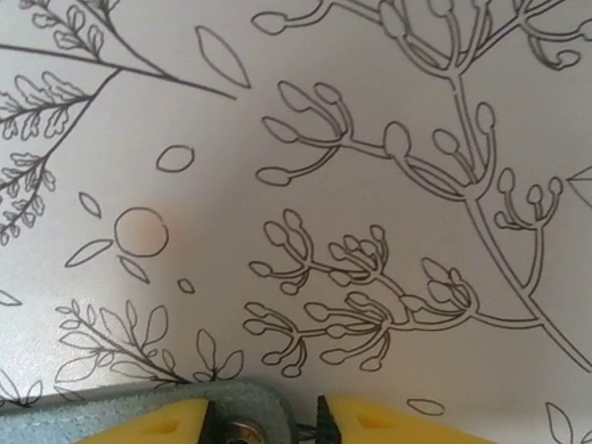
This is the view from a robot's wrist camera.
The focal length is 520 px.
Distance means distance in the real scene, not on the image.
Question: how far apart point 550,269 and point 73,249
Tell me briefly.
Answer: approx 0.080 m

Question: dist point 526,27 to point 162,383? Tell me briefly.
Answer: Straight line: 0.083 m.

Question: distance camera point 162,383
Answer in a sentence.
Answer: I'd estimate 0.093 m.

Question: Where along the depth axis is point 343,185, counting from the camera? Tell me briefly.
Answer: Roughly 0.084 m from the viewpoint.

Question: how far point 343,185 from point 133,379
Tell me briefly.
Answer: 0.051 m

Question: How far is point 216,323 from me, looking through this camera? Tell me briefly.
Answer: About 0.090 m from the camera.

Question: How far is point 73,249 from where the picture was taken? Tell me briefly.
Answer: 0.086 m or so.

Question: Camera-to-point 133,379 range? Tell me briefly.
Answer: Approximately 0.092 m.

